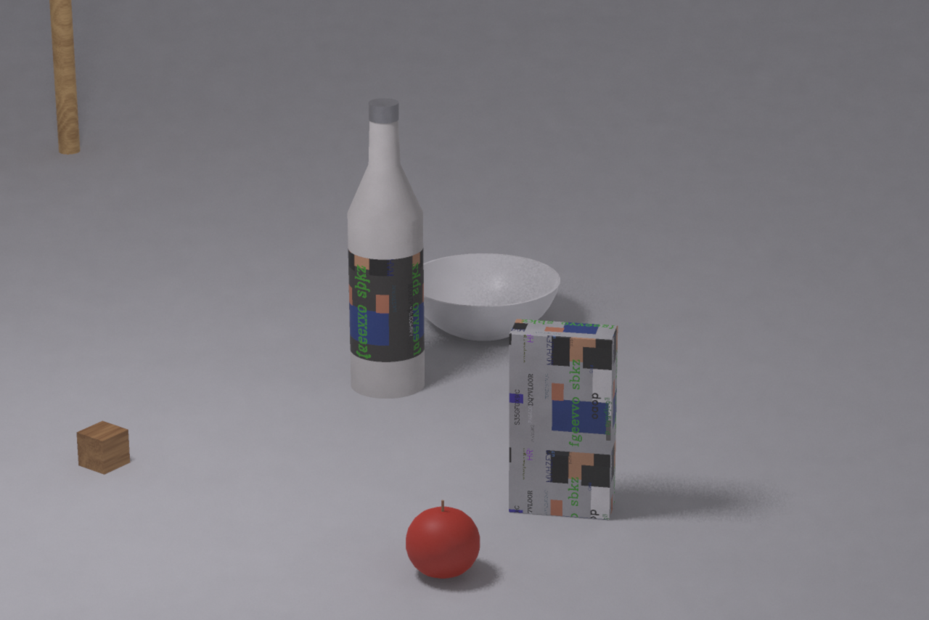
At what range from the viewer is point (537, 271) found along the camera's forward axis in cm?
287.0

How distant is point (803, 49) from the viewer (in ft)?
12.783

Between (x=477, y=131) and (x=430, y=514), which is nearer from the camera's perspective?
(x=430, y=514)

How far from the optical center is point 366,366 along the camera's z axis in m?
2.653

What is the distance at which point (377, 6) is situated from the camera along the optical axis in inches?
163.13

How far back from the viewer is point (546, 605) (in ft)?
7.338

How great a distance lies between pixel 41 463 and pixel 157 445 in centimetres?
11.5

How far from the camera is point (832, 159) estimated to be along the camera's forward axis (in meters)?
3.397

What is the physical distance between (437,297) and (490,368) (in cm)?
16.3

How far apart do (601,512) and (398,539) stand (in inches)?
7.40

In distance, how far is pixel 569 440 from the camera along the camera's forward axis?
2.370 meters

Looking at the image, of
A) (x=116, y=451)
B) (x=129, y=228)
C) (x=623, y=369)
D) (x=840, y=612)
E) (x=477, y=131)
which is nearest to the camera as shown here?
(x=840, y=612)

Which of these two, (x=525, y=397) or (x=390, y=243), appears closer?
(x=525, y=397)

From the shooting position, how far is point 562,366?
234.6 centimetres

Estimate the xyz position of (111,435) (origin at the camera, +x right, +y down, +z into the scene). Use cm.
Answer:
(-33.5, 12.0, 248.8)

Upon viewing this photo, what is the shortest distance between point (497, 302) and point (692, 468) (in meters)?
0.455

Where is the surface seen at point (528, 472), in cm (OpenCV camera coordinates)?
(5.8, 14.9, 239.0)

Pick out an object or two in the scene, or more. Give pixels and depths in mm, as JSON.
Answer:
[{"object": "cube", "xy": [103, 447], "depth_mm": 2480}, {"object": "bottle", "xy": [385, 268], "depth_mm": 2609}]
